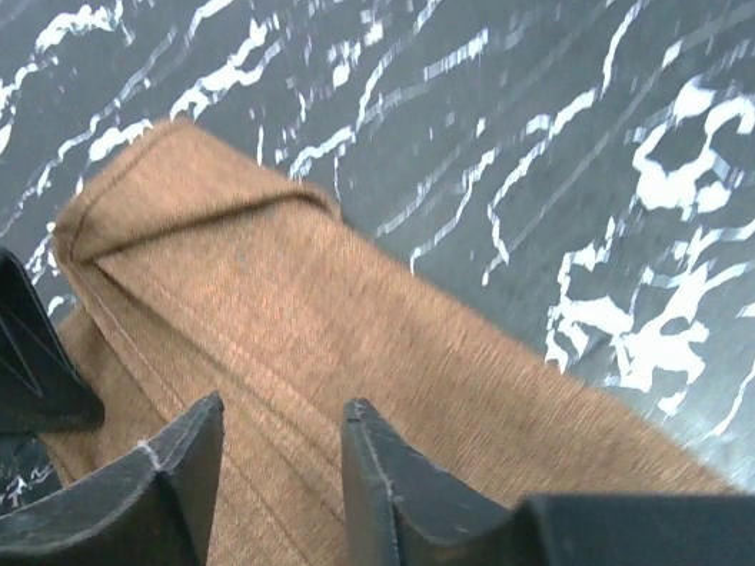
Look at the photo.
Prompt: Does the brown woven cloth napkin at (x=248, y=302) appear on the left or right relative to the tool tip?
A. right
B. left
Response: B. left

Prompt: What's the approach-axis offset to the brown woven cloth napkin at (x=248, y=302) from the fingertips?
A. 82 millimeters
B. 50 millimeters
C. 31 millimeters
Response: A. 82 millimeters

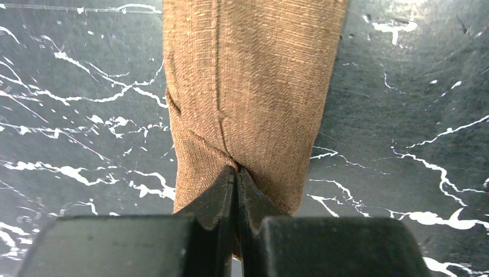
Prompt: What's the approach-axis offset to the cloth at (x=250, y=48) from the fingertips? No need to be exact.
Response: 6 millimeters.

